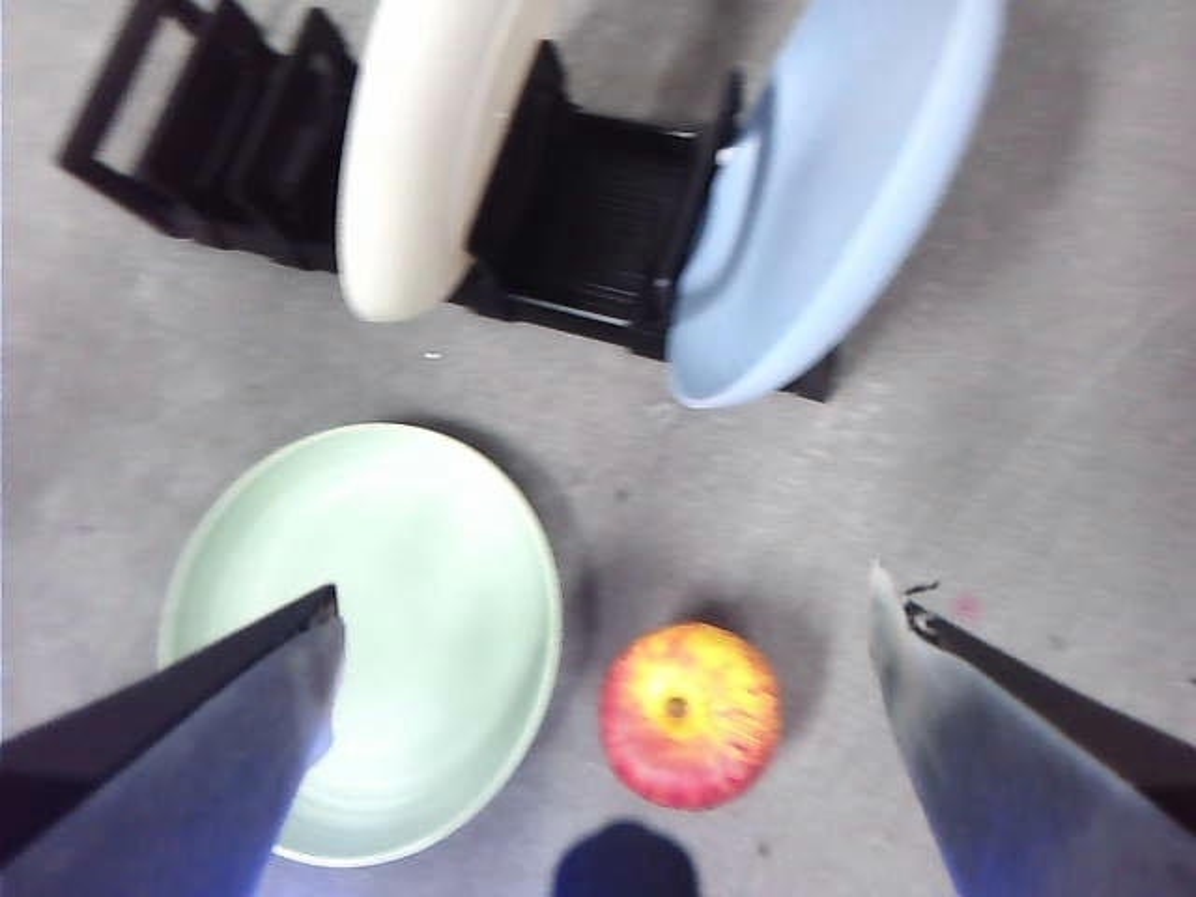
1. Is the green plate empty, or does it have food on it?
Empty
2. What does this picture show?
A gripper's view looking down at a grey surface with a red and yellow apple, a pale green plate, and a black rack holding a cream dish and a light blue dish.
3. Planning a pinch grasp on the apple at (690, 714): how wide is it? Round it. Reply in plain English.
Something like 3 in.
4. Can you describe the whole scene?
A black rack stands on a grey surface at the top of the view, holding a cream dish and a light blue dish. Below it, a pale green plate lies flat with a red and yellow apple to its right. Two gripper fingers reach in from the lower left and lower right, and a dark rounded shape pokes in at the bottom edge.
